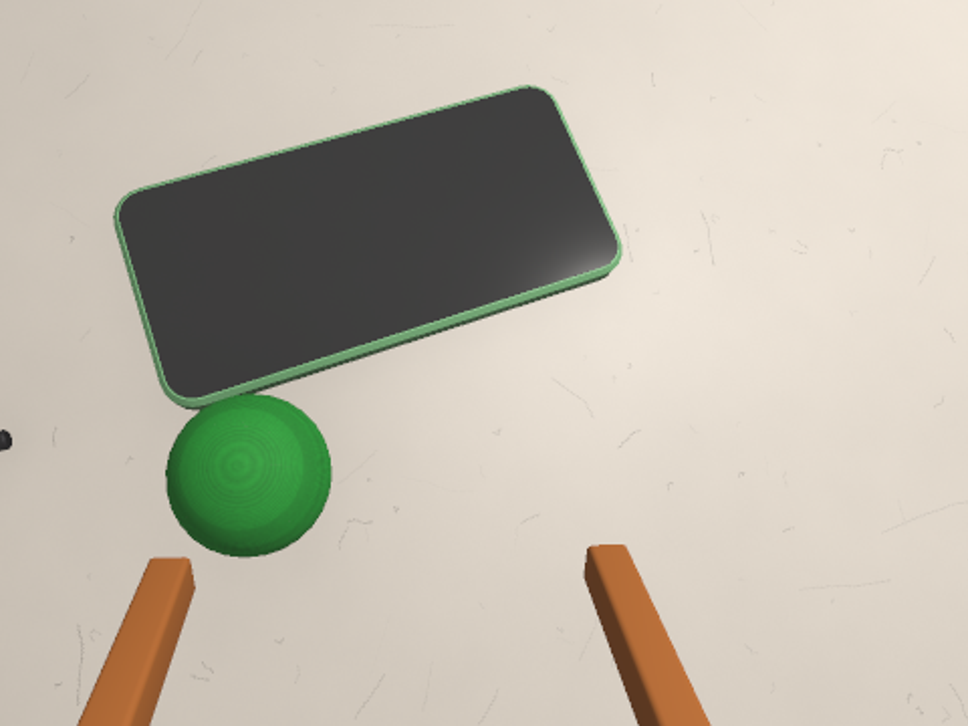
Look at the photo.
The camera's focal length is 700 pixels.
Query: Am I, at my fingertips, closer than 0.02 metres to the ball? Yes or no?
Result: No.
Query: Give the distance from the end effector fingertips to the phone. Use meters.
Result: My estimate: 0.098 metres.
Query: Using the camera on the wrist, should the hand be nudged up or down to point right at the point at [551, 624]?
Result: Shift down.
Query: Tell me the horizontal and vertical moves to align the end effector with the point at [763, 718]. Use meters.
Result: Translate 0.099 metres right and 0.068 metres down.
